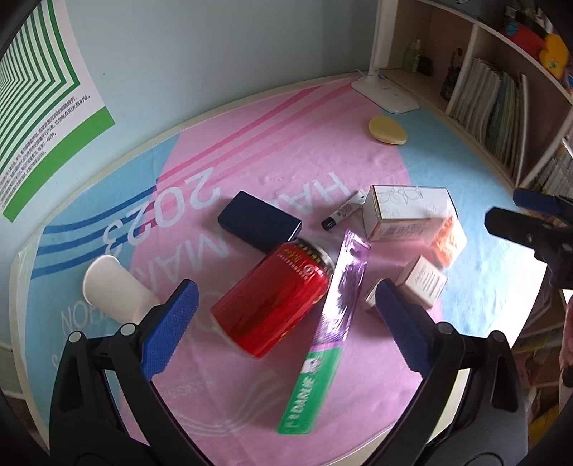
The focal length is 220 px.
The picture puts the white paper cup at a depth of 176 millimeters.
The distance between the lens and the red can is 168 millimeters.
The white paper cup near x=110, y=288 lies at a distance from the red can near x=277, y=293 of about 186 millimeters.
